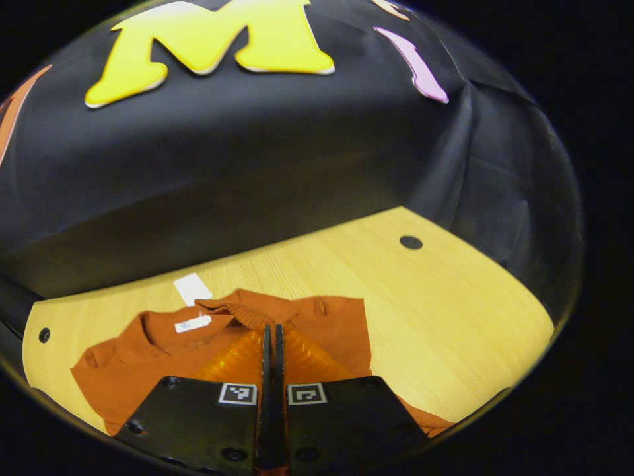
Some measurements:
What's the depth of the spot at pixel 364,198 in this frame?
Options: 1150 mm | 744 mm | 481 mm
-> 481 mm
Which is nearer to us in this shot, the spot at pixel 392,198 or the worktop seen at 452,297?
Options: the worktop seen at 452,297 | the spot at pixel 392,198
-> the worktop seen at 452,297
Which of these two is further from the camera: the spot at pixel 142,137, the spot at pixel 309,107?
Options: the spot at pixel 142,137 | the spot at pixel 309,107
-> the spot at pixel 309,107
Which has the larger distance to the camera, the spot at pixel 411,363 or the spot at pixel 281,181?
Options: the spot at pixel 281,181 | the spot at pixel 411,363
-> the spot at pixel 281,181
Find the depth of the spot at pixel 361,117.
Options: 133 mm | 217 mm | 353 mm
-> 353 mm
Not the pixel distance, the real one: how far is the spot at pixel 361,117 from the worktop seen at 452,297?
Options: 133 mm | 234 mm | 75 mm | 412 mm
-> 412 mm
